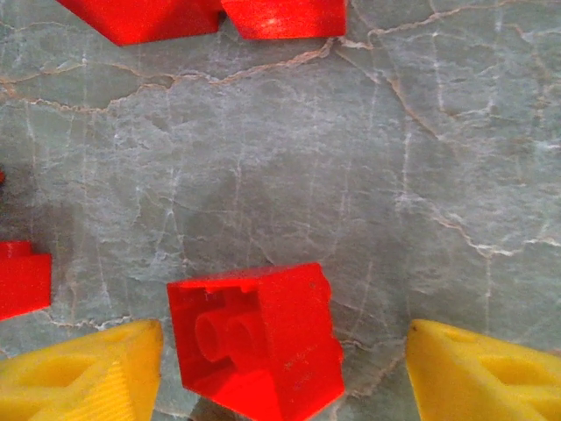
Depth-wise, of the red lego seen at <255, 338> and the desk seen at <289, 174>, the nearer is the red lego.
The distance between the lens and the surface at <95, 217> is 4.7 in.
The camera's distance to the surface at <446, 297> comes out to 3.7 in.
